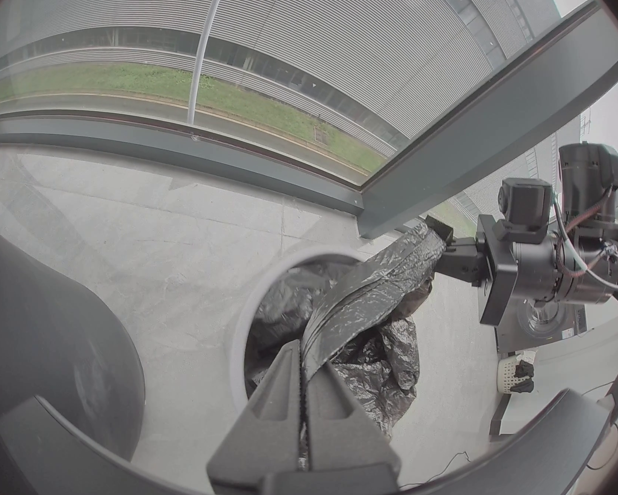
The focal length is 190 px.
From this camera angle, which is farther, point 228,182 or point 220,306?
point 228,182

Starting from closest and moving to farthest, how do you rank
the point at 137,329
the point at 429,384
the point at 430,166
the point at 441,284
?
the point at 137,329
the point at 430,166
the point at 429,384
the point at 441,284

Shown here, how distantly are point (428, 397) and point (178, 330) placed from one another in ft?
2.729

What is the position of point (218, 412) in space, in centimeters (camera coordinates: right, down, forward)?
(-15.9, 30.0, 26.0)

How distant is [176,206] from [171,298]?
0.194 meters

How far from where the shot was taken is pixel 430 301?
72.5 centimetres

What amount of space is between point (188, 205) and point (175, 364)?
31.9 centimetres

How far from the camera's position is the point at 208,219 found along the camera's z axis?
385mm

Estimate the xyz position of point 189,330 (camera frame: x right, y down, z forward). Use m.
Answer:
(-0.212, 0.151, 0.294)

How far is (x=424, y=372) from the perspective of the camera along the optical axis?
1.865 ft

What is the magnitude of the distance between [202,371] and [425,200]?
0.603 metres

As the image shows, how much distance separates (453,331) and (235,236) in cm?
103.4

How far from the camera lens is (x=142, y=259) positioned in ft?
0.945

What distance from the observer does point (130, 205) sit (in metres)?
0.300

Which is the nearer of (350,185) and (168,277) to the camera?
(168,277)

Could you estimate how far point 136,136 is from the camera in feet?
0.983

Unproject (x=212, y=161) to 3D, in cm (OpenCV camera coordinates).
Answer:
(-21.9, -19.8, 38.7)

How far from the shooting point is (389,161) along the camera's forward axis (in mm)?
532

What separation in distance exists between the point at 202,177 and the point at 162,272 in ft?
0.792

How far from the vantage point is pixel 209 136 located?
15.66 inches

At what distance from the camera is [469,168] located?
12.79 inches

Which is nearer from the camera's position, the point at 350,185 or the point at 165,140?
the point at 165,140

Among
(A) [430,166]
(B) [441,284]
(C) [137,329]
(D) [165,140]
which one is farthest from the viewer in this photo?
(B) [441,284]
